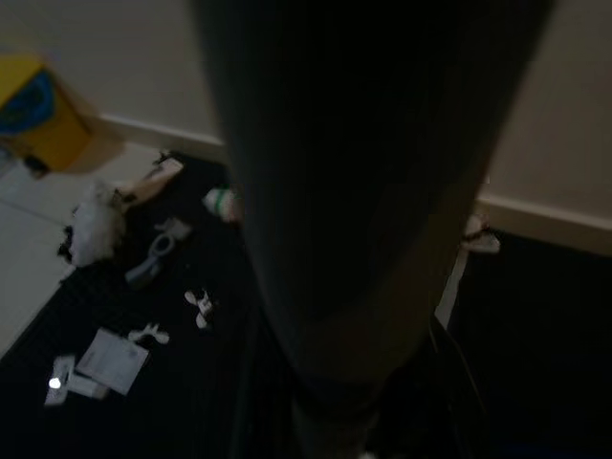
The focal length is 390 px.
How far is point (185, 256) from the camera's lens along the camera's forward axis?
2.696 feet

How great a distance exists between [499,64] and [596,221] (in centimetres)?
76.7

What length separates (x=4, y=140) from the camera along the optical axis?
3.204 feet

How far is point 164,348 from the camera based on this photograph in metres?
0.713

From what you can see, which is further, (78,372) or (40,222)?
(40,222)

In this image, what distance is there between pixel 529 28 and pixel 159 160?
3.478 feet

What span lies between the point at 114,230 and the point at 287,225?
891 millimetres

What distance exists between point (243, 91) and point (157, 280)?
32.61 inches

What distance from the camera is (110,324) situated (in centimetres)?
76.0

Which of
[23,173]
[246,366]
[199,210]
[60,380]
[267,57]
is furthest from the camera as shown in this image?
[23,173]

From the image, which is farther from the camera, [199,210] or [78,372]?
[199,210]

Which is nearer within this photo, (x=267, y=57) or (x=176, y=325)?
(x=267, y=57)

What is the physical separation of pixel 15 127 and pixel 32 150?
7.9 cm

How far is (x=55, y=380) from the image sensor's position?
71.5 cm

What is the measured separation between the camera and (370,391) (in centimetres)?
6.8

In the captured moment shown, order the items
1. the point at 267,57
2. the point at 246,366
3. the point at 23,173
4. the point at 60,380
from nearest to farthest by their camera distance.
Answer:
the point at 267,57 < the point at 246,366 < the point at 60,380 < the point at 23,173

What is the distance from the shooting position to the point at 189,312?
2.450ft

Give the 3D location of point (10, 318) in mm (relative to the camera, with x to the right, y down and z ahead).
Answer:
(-633, 192, 812)

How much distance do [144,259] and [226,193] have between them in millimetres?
223

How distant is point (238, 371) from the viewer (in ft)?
0.209

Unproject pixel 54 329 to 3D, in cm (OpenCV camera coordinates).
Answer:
(-51.7, 20.6, 77.9)

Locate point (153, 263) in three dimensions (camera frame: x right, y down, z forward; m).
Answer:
(-0.321, 0.072, 0.803)

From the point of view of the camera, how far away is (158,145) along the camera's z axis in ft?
3.348
